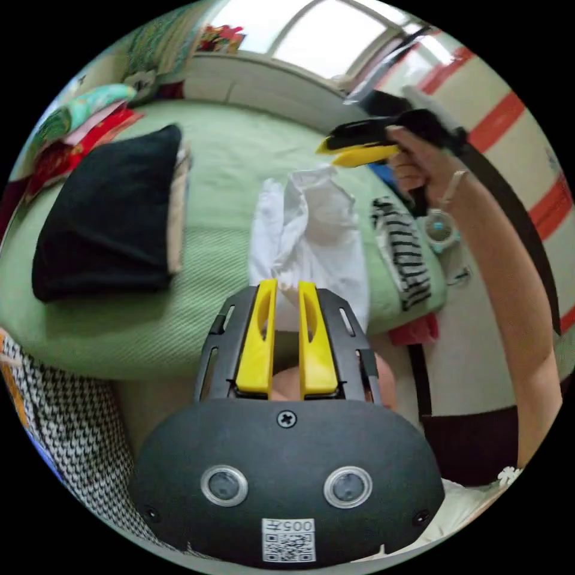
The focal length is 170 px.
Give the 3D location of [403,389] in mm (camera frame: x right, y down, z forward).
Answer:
(816, 697, 915)

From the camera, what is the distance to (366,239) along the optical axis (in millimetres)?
428

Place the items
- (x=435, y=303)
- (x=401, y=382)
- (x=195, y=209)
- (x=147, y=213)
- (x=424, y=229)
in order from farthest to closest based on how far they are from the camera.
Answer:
(x=401, y=382), (x=424, y=229), (x=435, y=303), (x=195, y=209), (x=147, y=213)

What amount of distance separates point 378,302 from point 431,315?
2.684 feet

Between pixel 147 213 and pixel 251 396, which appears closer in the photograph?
pixel 251 396

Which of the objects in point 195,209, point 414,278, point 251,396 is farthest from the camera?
point 414,278

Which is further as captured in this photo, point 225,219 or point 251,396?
point 225,219

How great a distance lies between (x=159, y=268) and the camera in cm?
18.2

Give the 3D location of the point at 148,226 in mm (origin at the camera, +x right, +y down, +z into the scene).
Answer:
(-197, -91, 174)

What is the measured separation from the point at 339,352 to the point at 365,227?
18.95 inches

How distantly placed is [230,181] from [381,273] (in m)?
0.44

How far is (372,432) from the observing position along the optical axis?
0.134 ft

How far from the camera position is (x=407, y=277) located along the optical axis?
394 millimetres

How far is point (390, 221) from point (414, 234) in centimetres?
15.5

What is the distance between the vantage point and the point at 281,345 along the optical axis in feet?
0.89

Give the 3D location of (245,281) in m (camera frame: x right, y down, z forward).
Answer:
(-0.069, -0.015, 0.255)

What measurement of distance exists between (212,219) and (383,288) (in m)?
0.41

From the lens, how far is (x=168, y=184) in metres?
0.19

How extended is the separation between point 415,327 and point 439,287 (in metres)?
0.31

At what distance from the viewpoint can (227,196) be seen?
300 millimetres

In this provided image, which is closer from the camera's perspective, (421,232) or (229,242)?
(229,242)

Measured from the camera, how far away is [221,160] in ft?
1.10

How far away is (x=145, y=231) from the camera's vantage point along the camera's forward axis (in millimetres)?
171
